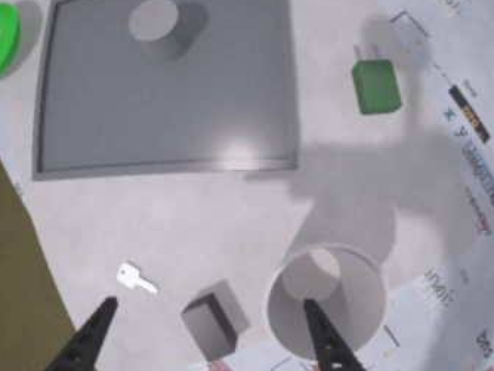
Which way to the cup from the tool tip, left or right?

right

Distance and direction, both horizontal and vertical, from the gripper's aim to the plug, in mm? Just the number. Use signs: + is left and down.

-125, -90

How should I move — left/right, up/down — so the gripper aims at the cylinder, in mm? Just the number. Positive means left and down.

45, -129

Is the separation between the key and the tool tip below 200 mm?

yes

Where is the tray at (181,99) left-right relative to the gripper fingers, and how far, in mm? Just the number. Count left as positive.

33

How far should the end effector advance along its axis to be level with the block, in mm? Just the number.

77

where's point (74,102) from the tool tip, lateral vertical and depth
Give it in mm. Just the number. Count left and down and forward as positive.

142, -74, 189

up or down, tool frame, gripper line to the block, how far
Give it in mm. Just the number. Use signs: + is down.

90

